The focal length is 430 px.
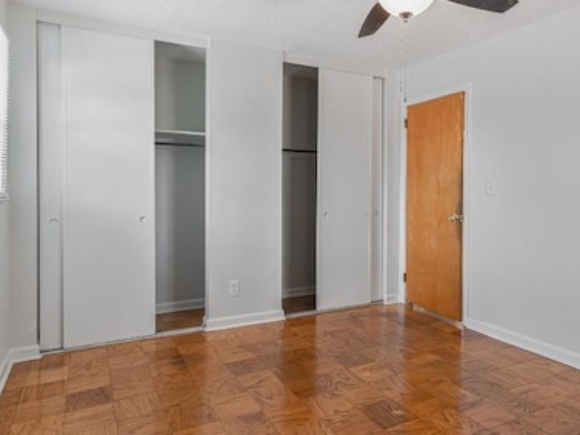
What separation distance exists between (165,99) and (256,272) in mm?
1787

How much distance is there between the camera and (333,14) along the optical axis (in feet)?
9.58

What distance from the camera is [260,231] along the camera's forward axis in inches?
150

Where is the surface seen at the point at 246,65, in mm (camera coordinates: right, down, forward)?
(-361, -1304, 3656)

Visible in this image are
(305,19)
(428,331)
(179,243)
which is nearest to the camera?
(305,19)

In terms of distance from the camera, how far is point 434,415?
224 cm

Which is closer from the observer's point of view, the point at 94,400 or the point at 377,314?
the point at 94,400

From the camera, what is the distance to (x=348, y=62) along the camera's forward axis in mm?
4042

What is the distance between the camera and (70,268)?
320 cm

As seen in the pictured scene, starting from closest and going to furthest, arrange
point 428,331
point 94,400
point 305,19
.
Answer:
point 94,400 < point 305,19 < point 428,331

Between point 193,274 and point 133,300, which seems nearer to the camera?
point 133,300

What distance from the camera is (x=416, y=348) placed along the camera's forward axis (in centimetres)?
318

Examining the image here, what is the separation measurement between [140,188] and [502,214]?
2.79 meters

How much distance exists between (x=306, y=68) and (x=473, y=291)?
2.54m

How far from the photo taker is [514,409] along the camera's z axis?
2.28 metres

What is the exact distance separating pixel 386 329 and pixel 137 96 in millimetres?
2721

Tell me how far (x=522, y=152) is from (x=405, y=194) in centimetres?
136

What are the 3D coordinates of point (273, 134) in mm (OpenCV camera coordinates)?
(-143, -741, 3810)

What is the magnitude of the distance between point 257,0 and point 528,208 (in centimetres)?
238

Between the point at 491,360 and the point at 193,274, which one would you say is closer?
the point at 491,360

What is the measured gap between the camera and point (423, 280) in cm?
409

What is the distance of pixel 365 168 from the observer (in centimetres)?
429

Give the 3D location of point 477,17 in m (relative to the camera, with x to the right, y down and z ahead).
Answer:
(1.32, -1.41, 2.91)
